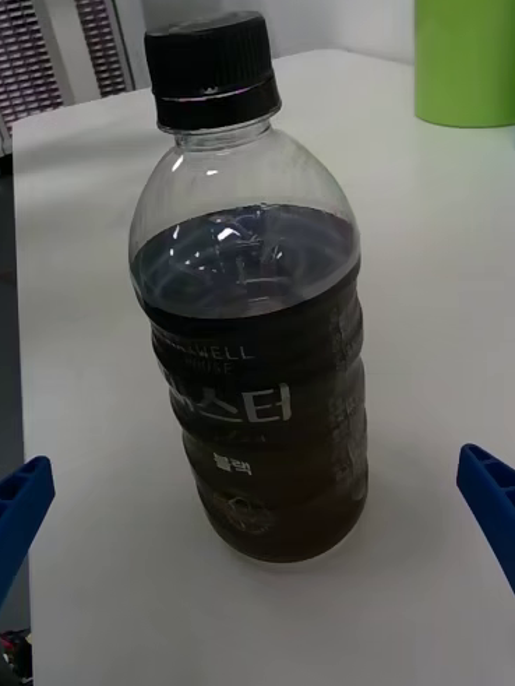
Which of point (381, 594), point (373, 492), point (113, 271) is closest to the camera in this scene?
point (381, 594)

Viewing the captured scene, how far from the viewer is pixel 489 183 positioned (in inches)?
17.75

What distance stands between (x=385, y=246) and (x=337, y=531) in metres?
0.237

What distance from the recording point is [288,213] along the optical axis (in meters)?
0.142

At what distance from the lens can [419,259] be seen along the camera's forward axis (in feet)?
1.222

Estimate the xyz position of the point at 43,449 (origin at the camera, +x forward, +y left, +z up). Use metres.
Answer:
(0.277, 0.107, -0.053)

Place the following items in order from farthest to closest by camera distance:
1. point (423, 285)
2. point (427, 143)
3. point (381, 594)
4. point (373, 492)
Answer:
point (427, 143) → point (423, 285) → point (373, 492) → point (381, 594)

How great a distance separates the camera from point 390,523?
0.220m

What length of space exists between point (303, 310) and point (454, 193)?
13.95 inches

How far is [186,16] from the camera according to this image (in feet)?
5.865

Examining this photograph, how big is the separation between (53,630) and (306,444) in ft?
0.392

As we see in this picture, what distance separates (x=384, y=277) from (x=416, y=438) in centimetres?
13.8

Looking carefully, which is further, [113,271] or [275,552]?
[113,271]

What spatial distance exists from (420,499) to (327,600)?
0.057 meters

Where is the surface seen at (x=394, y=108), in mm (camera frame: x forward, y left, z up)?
(655, -167, 287)

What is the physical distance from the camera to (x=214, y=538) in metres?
0.225

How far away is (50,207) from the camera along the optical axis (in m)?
0.542

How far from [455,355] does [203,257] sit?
192mm

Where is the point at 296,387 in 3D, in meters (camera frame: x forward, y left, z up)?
(0.157, -0.011, -0.012)

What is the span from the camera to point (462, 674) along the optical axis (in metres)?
0.176

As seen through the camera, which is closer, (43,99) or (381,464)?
(381,464)

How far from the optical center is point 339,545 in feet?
0.707

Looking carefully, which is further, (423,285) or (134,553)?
(423,285)
